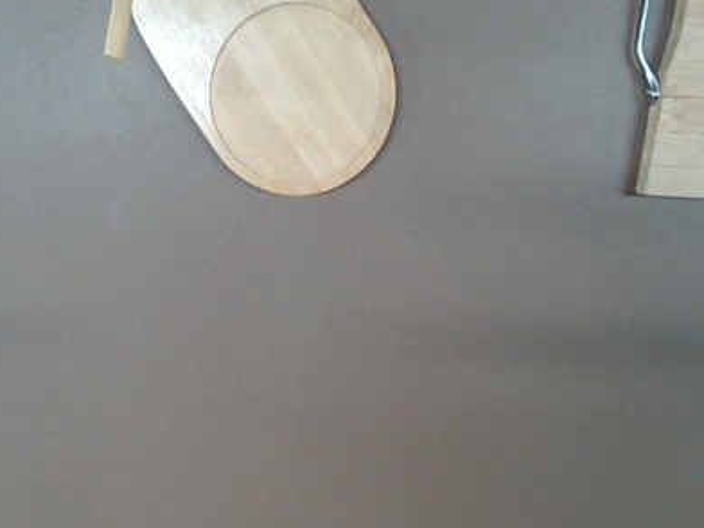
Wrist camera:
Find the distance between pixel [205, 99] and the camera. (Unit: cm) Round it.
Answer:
Roughly 49 cm
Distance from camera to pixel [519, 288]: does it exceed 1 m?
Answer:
No
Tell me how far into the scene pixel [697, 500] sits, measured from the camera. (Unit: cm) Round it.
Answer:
Roughly 56 cm
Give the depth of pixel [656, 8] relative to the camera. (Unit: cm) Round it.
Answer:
Roughly 49 cm
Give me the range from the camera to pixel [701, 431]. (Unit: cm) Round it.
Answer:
Roughly 55 cm
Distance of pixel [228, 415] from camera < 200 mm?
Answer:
No
